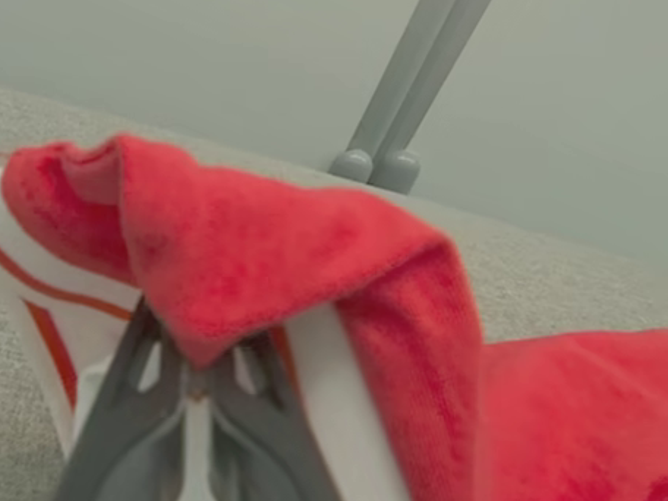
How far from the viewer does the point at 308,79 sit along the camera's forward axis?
634 mm

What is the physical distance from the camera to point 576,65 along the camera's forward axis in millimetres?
700

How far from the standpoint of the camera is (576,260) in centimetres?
38.5

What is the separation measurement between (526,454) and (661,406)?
5.3cm

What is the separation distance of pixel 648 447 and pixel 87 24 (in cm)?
51.1

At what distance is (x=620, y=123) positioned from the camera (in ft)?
2.46

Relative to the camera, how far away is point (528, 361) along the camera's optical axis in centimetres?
21.3

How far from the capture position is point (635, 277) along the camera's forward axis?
1.316 ft

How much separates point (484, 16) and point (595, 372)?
495mm

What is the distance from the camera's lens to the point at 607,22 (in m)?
0.68

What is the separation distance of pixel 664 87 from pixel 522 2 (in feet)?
0.58

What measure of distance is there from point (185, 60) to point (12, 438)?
488mm

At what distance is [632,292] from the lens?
0.38 metres

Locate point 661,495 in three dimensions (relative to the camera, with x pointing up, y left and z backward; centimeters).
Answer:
(-5.9, -7.7, -19.0)

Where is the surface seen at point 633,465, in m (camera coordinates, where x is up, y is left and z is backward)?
(-0.052, -0.071, -0.191)

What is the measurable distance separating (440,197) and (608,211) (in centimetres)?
18.3

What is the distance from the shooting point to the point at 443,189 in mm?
753

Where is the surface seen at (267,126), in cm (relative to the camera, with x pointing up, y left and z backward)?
(11.2, 6.0, -65.3)
